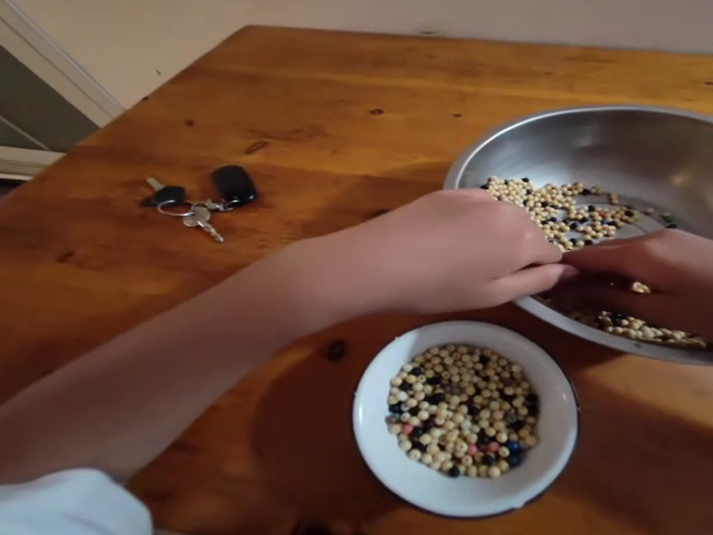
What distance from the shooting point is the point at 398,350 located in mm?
227

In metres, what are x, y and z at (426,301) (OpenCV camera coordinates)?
(0.030, 0.019, 0.163)

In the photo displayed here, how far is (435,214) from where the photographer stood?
0.555ft

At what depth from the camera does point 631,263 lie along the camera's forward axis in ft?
0.520

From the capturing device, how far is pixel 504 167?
0.280m

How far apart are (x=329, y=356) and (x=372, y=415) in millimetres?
68

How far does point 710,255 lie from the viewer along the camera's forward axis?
13.7 centimetres

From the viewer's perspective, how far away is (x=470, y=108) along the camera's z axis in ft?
1.273

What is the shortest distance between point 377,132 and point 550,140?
187 mm

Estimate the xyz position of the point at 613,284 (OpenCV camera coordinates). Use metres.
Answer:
(0.127, 0.013, 0.172)

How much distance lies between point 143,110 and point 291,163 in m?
0.213

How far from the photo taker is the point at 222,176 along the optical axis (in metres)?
0.376

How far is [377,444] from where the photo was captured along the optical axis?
0.209 meters

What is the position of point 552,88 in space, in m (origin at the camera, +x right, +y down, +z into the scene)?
(0.226, -0.278, 0.389)

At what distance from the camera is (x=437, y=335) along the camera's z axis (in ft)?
0.742
